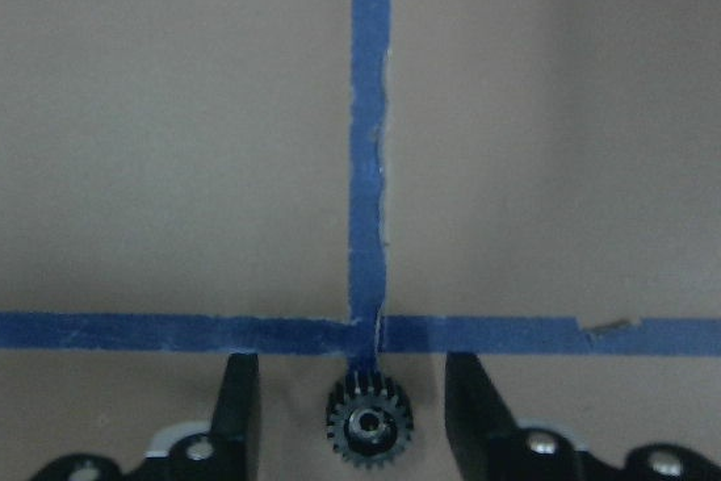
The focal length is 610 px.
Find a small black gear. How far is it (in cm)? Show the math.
Pixel: (369, 409)
Edge pixels: (327, 419), (411, 419)
Apparent size = 411 - 327 = 84 px
Actual size ~ 2.1 cm
Depth = focal length * actual size / apparent size = 610 * 2.1 / 84 = 15.2 cm
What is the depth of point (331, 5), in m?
0.16
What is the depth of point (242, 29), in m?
0.16
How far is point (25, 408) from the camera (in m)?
0.17
